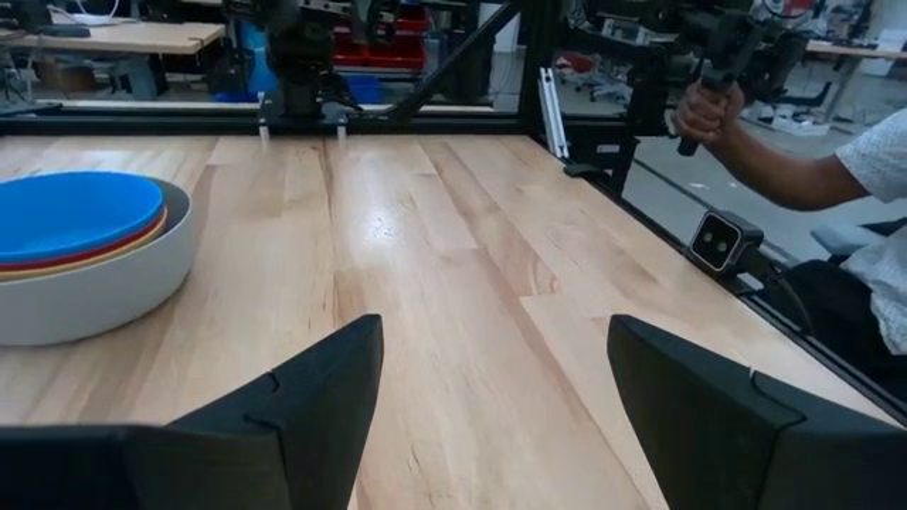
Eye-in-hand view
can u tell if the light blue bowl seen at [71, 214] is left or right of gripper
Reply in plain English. Horizontally, the light blue bowl seen at [71, 214] is offset from the gripper to the left.
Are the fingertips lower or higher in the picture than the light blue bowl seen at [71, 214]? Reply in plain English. In the picture, the fingertips appear lower than the light blue bowl seen at [71, 214].
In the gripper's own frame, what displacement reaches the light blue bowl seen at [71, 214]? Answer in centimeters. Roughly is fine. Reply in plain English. Measured from the fingertips in the gripper frame, the light blue bowl seen at [71, 214] lies 31 centimeters left, 3 centimeters down and 25 centimeters forward.
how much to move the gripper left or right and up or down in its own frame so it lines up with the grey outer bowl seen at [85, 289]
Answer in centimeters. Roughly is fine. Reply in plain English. In the end effector's frame, pointing the fingers straight at the grey outer bowl seen at [85, 289] calls for a shift of 23 centimeters left and 5 centimeters down.
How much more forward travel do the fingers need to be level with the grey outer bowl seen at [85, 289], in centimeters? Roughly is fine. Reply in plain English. Counting only the direction the gripper points, the grey outer bowl seen at [85, 289] is ahead of the jaw tips by 15 centimeters.
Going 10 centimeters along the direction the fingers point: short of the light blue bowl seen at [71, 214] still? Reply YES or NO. YES
